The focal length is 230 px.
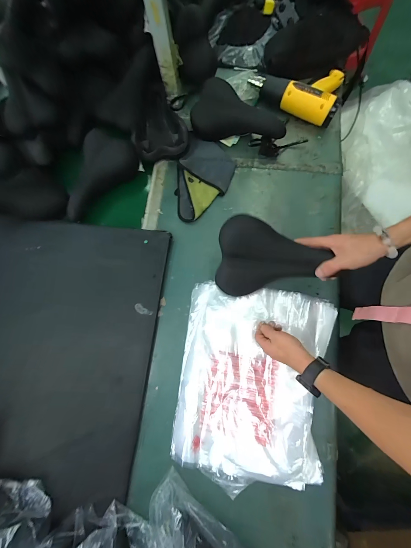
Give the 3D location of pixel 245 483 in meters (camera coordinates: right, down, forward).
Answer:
(0.088, 0.467, 0.520)

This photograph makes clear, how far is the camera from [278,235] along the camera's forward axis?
452mm

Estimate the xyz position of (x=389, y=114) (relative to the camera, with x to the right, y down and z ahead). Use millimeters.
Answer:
(824, -714, 1046)

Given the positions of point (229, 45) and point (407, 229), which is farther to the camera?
point (229, 45)

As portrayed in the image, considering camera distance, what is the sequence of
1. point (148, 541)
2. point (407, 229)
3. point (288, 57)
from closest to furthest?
point (407, 229)
point (148, 541)
point (288, 57)

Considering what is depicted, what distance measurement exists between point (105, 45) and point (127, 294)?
0.683m

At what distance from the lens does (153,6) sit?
20.68 inches

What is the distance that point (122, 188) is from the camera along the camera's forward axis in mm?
708

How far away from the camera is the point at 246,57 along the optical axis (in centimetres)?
73.0

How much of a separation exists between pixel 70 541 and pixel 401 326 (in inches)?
30.78

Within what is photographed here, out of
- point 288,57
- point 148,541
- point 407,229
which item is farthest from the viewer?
point 288,57

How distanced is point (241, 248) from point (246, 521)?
595mm

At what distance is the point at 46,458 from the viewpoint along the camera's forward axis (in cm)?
53.1

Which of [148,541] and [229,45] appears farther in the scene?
[229,45]

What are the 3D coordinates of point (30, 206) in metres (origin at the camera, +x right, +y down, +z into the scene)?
(-0.484, -0.187, 0.646)

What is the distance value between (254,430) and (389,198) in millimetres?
1046

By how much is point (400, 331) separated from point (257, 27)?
0.978 meters

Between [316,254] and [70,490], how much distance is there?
0.731 m

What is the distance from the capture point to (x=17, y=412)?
1.746 ft

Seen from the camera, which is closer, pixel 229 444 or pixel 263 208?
pixel 229 444

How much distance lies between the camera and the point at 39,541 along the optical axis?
46.9 centimetres

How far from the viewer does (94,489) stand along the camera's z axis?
1.701ft

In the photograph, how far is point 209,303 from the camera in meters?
0.591
